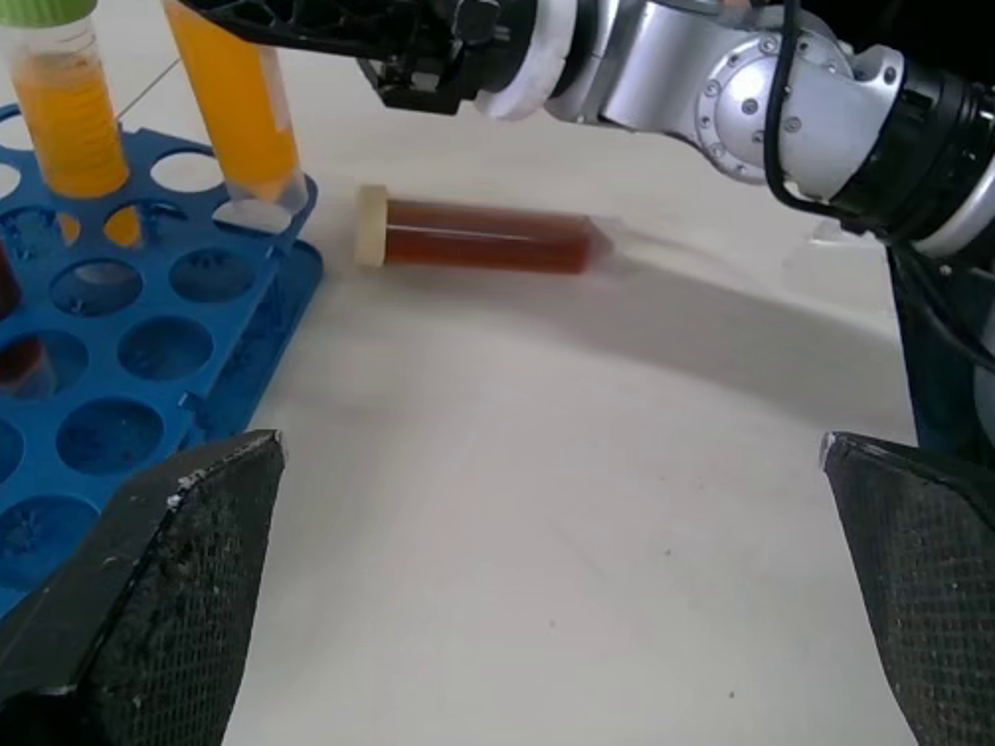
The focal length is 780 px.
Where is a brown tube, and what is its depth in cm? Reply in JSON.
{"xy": [398, 230], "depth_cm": 32.6}
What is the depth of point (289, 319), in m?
0.313
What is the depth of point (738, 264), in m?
0.388
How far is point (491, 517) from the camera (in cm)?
27.3
